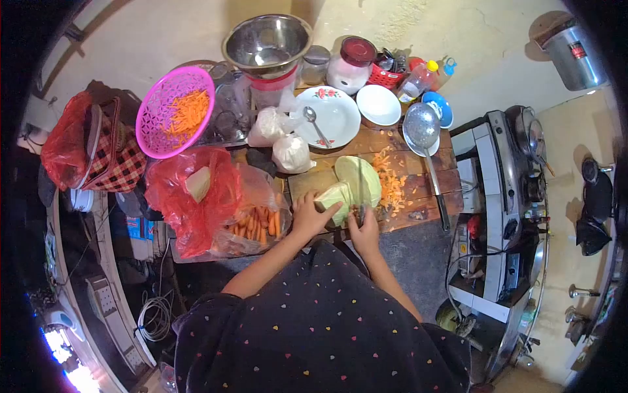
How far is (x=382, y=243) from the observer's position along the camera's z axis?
139.0cm

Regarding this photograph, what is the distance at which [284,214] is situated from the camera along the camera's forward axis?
0.552 metres

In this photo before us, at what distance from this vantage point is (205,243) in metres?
0.452

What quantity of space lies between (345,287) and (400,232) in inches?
48.75

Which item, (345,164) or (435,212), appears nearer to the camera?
(345,164)

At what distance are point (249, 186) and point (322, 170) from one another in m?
0.220

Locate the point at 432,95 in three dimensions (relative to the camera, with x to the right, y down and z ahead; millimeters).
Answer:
(437, -406, 639)

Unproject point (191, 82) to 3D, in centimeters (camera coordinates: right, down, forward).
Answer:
(-39.5, -34.8, 43.7)

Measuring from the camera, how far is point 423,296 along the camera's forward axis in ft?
4.720

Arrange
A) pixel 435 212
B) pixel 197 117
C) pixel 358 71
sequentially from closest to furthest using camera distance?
pixel 197 117, pixel 358 71, pixel 435 212

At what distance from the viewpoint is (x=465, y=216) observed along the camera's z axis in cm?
143.5

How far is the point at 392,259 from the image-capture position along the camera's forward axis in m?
1.401

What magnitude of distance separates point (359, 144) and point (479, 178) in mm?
1297

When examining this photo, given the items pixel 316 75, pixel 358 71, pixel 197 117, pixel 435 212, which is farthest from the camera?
pixel 435 212

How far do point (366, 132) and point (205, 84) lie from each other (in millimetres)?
519

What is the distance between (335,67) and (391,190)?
42.5cm

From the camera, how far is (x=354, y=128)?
1.878 ft

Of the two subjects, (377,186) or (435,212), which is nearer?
(377,186)

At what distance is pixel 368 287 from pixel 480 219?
5.261 feet

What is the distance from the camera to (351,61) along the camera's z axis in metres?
0.461

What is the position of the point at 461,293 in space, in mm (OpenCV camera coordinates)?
(1228, 850, 1317)

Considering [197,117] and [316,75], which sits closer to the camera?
[197,117]

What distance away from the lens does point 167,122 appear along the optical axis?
45.0 centimetres
